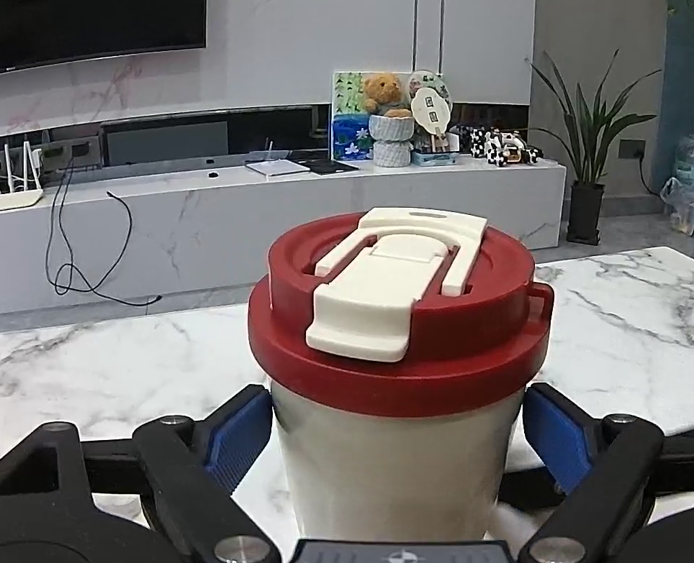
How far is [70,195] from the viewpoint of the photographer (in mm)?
1368

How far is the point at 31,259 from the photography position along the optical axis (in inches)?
52.04

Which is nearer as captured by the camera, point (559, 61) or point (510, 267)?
point (510, 267)

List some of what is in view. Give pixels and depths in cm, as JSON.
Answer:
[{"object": "cream flip clasp", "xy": [391, 290], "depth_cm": 10.6}, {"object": "white marble table", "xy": [3, 382], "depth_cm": 39.6}, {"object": "container", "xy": [399, 418], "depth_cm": 10.4}]

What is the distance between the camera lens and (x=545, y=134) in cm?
193.4

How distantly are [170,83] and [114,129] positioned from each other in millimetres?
227

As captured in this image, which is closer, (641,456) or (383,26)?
(641,456)

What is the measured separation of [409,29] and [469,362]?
5.811 feet

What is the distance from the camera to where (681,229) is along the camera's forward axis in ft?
6.637

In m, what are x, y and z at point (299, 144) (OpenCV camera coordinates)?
(-0.161, -0.451, 1.745)

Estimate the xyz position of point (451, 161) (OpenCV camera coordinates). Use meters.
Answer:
(0.336, -0.390, 1.692)

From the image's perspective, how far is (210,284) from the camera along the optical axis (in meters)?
1.526

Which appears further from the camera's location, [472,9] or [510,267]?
[472,9]

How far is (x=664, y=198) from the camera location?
2.101 metres

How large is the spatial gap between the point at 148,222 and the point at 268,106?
1.751 ft

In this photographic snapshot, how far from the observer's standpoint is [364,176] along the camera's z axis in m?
1.541

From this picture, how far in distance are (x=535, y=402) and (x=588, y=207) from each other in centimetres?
193.4

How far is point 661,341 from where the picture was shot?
45.2 centimetres
